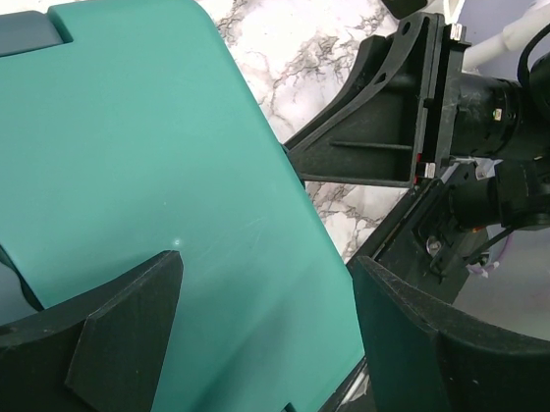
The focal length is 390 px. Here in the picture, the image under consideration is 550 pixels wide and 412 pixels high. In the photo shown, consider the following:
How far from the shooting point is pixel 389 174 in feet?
0.786

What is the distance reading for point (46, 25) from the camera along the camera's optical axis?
145 millimetres

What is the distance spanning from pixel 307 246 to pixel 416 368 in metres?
0.112

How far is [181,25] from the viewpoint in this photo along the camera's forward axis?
0.576 ft

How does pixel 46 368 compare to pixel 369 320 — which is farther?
pixel 369 320

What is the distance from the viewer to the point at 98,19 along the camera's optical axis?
155mm

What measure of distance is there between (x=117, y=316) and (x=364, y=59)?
0.773 ft

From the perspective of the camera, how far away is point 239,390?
0.511 feet

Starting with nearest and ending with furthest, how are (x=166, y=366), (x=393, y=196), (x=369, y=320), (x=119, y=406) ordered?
1. (x=119, y=406)
2. (x=369, y=320)
3. (x=166, y=366)
4. (x=393, y=196)

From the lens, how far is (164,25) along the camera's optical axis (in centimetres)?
17.1

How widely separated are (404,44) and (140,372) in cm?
21.3

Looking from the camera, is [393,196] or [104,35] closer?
[104,35]

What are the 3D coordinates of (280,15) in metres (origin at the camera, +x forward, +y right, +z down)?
(0.431, 0.006, -0.212)

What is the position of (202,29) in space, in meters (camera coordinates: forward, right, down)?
(0.182, -0.034, -0.082)

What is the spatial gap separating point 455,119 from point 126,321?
22.1 cm

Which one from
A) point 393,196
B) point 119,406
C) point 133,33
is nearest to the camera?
point 119,406

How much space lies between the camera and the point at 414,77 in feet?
0.739

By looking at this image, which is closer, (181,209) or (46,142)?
(46,142)

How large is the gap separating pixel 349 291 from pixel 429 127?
0.114 m

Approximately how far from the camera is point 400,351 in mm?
91

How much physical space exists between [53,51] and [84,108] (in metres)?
0.023

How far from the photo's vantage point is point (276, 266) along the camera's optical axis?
0.584 feet

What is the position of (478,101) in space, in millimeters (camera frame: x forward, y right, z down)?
(240, 128, -66)
